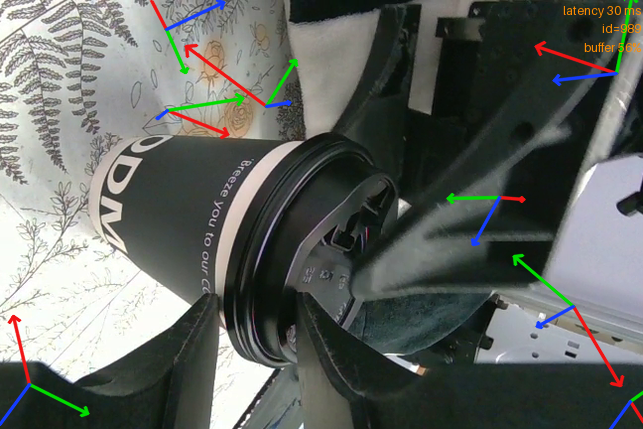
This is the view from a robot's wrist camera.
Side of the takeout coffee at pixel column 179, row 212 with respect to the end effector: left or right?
Left.
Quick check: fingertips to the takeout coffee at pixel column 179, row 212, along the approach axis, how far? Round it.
Approximately 1 inch.
